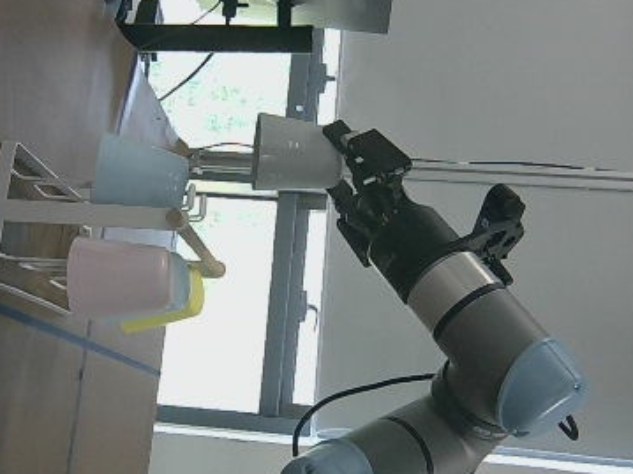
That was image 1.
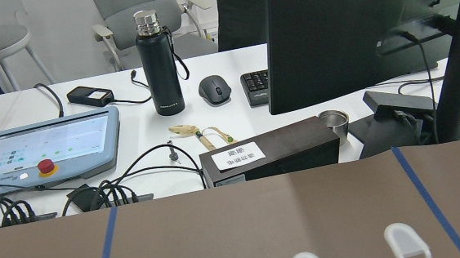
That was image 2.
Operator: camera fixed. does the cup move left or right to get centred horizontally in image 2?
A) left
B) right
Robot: A) left
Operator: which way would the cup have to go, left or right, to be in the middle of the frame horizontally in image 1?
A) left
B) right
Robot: B) right
